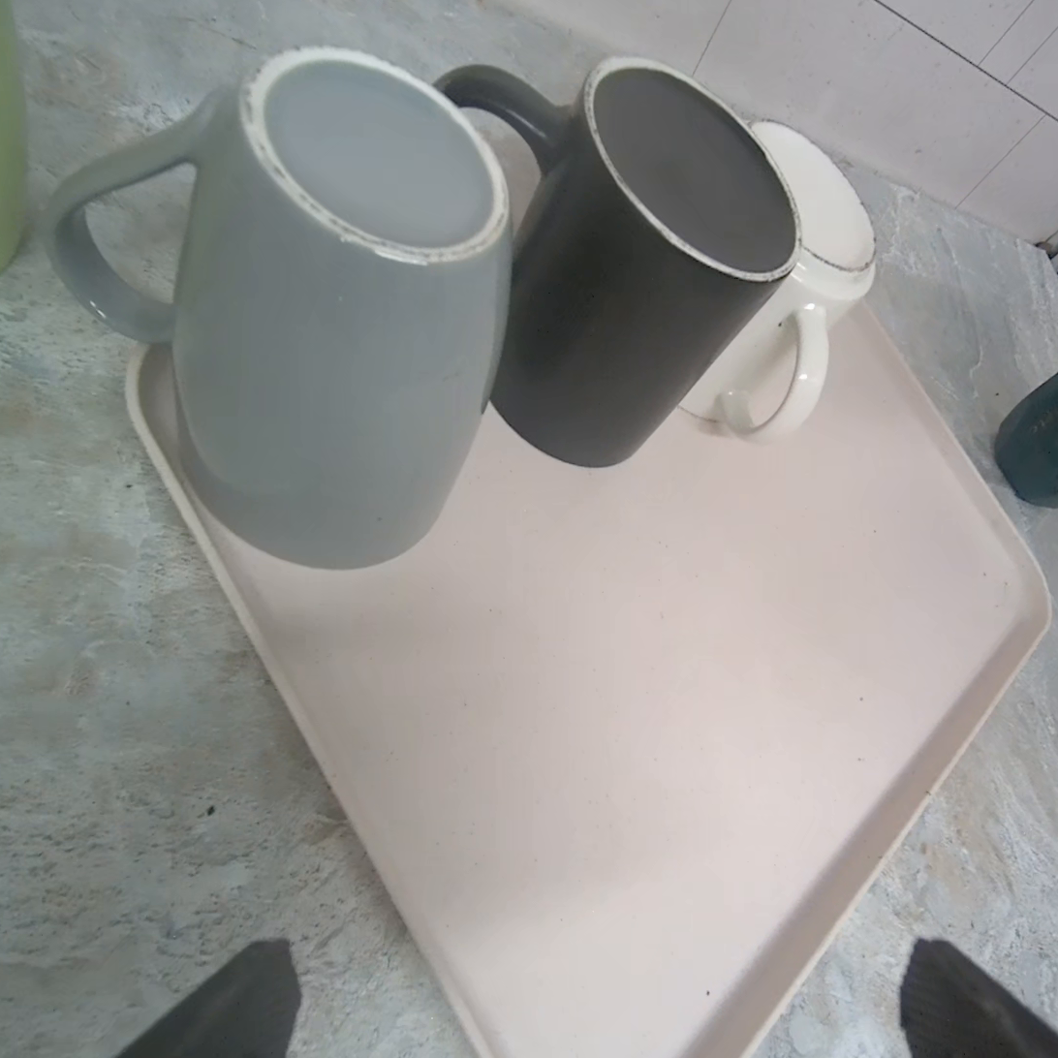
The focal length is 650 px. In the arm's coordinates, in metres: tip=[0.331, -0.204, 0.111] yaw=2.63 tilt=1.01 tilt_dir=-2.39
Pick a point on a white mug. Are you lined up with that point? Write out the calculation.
White mug: pixel (776, 359)
Going straight down, the gripper lands at: (427, 972)
Offset right in the image ≈ 0.105 m
Offset up in the image ≈ 0.205 m
Image right, in the arm's axes = (cos(yaw), sin(yaw)) = (cos(2.63), sin(2.63)) = (-0.872, 0.490)
Image up, in the arm's axes = (-sin(yaw), cos(yaw)) = (-0.490, -0.872)
Move = offset right * image right + offset up * image up = 0.105 * (-0.872, 0.490) + 0.205 * (-0.490, -0.872) = (-0.192, -0.127) m
New position = tip + move = (0.331, -0.204) + (-0.192, -0.127) = (0.139, -0.331) m
Distance to move = sqrt((-0.192)^2 + (-0.127)^2) = 0.230 m
Lined up (within 0.02 m)? 0.230 >= 0.02, so no
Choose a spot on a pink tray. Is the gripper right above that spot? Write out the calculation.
Pink tray: pixel (640, 706)
Going straight down, the gripper lands at: (427, 972)
Offset right in the image ≈ 0.067 m
Offset up in the image ≈ 0.078 m
Image right, in the arm's axes = (cos(yaw), sin(yaw)) = (cos(2.63), sin(2.63)) = (-0.872, 0.490)
Image up, in the arm's axes = (-sin(yaw), cos(yaw)) = (-0.490, -0.872)
Move = offset right * image right + offset up * image up = 0.067 * (-0.872, 0.490) + 0.078 * (-0.490, -0.872) = (-0.097, -0.035) m
New position = tip + move = (0.331, -0.204) + (-0.097, -0.035) = (0.234, -0.239) m
Distance to move = sqrt((-0.097)^2 + (-0.035)^2) = 0.103 m
Lined up (within 0.02 m)? 0.103 >= 0.02, so no
